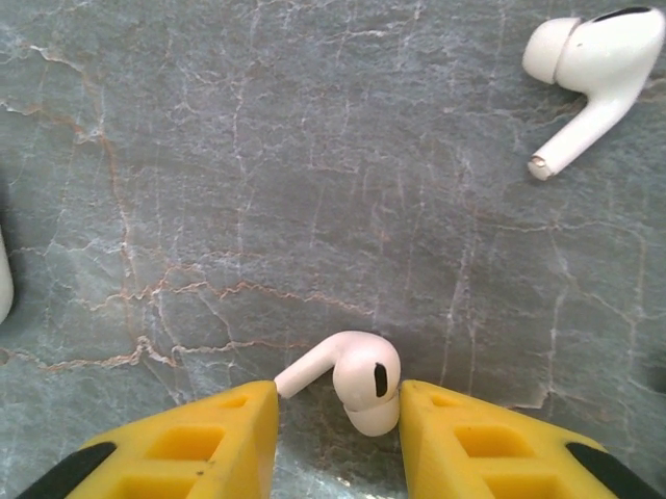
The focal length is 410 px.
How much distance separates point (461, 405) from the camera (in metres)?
0.08

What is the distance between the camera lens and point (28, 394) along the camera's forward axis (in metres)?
0.13

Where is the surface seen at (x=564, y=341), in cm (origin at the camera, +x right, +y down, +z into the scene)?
(4.8, 2.0, 8.6)

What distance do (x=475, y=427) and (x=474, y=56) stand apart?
78mm

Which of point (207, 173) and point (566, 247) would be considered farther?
point (207, 173)

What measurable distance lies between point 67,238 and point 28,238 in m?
0.02

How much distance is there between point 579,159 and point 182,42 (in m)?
0.11

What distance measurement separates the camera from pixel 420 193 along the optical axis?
0.10 meters

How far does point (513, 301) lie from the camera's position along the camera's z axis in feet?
0.29

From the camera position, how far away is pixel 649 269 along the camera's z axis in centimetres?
8.2

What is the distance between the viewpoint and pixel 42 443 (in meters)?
0.13

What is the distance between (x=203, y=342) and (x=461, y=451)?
0.245ft

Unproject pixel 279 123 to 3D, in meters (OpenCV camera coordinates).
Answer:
(-0.015, -0.032, 0.106)

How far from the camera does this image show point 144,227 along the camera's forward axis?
0.386ft

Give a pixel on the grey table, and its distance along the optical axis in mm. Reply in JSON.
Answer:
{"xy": [260, 187], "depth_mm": 107}

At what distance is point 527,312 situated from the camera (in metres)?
0.09

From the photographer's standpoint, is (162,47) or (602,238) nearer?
(602,238)

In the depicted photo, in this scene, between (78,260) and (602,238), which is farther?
(78,260)
